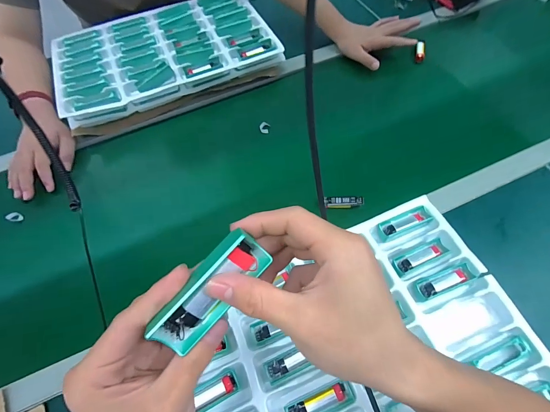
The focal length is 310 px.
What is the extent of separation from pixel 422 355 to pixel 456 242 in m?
0.305

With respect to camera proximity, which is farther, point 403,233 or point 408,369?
point 403,233

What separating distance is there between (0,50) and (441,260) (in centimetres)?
97.7

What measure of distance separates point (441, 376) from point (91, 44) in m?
0.881

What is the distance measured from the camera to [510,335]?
1.170ft

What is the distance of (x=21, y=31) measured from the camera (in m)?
0.750

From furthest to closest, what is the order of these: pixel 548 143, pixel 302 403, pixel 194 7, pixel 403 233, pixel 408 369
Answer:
pixel 194 7 > pixel 548 143 > pixel 403 233 > pixel 302 403 > pixel 408 369

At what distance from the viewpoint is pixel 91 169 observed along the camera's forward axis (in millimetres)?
722

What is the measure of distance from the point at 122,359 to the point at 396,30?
73.9 centimetres

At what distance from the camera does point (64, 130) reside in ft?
2.048

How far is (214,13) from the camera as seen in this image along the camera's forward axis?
0.752 metres

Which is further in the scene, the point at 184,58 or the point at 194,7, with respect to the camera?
the point at 194,7

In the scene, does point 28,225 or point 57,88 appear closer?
point 28,225

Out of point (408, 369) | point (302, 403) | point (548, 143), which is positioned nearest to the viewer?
point (408, 369)

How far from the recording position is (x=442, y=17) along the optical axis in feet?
2.426

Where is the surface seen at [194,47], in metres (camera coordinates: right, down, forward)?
(-0.167, -0.336, 0.697)

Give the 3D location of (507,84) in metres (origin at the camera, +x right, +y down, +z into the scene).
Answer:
(0.483, -0.250, 0.613)

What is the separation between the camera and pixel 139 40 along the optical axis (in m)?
0.730

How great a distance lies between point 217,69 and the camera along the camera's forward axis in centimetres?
66.0

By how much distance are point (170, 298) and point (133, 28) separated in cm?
77.9

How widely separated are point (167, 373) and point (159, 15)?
831 mm

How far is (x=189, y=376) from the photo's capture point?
0.182m

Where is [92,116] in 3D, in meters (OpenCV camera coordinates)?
(-0.343, -0.167, 0.630)
